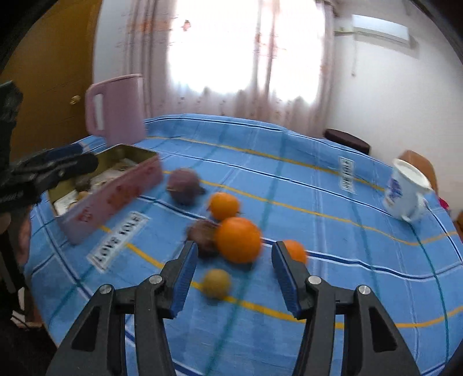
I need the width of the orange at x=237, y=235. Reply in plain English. Roughly 1.7 inches.
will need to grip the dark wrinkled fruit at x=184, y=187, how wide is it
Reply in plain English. About 1.7 inches, judging by the image.
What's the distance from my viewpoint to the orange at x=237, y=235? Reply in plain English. 6.2 inches or so.
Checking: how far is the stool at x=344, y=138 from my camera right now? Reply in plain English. It's roughly 62.3 inches from the lens.
